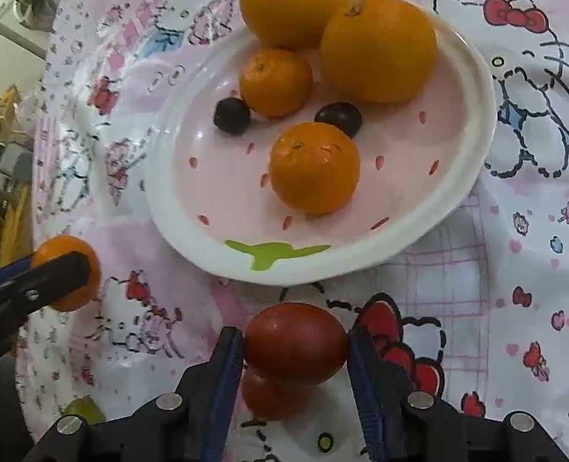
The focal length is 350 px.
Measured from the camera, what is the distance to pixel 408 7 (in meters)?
0.140

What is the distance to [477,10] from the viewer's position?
0.511 ft

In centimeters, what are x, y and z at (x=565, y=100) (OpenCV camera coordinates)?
(13.9, -6.8, 12.1)

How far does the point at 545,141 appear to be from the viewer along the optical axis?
0.124 metres

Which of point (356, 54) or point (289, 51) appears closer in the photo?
point (356, 54)

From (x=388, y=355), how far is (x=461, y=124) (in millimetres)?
111

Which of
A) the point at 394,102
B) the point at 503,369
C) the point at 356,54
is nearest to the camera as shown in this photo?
the point at 503,369

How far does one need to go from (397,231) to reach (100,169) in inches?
9.06

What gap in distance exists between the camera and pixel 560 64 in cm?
12.1

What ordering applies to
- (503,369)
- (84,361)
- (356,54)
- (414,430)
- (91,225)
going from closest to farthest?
1. (414,430)
2. (503,369)
3. (356,54)
4. (84,361)
5. (91,225)

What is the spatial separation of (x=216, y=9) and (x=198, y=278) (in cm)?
22.8

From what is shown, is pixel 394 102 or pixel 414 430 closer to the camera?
pixel 414 430

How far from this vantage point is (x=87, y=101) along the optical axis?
275mm

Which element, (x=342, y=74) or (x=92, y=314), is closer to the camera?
(x=342, y=74)

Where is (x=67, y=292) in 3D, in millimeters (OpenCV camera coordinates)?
(-108, 29, 146)

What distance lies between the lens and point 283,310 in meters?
0.119

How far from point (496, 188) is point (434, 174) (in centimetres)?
3.0

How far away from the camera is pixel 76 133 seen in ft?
0.927

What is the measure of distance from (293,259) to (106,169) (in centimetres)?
18.2

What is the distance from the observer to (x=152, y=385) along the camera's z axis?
18.3 cm

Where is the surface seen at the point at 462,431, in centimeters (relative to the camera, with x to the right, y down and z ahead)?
(3.9, 4.3, 5.9)

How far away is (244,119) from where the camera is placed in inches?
8.05

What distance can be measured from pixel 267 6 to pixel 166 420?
0.195 metres
